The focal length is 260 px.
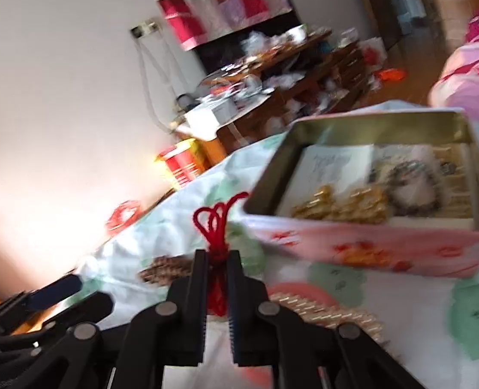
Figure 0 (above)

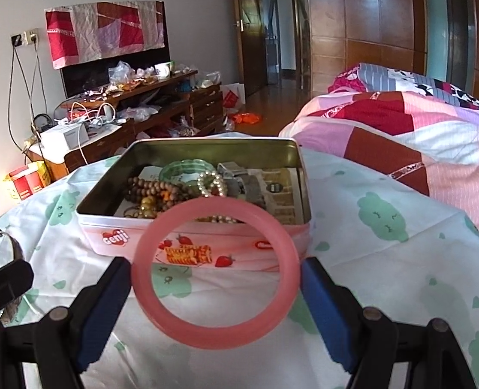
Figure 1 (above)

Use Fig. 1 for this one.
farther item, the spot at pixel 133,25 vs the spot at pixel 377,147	spot at pixel 133,25
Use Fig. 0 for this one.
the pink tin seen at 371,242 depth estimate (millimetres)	151
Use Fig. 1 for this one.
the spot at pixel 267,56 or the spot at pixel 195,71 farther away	spot at pixel 267,56
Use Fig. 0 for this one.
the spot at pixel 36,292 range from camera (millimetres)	164
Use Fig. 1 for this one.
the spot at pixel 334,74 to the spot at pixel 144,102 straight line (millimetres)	2128
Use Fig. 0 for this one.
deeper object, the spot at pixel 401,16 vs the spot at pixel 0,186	spot at pixel 401,16
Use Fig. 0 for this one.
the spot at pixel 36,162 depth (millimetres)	1102
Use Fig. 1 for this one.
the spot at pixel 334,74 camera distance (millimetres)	2601
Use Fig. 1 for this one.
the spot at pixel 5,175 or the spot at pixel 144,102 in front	spot at pixel 5,175
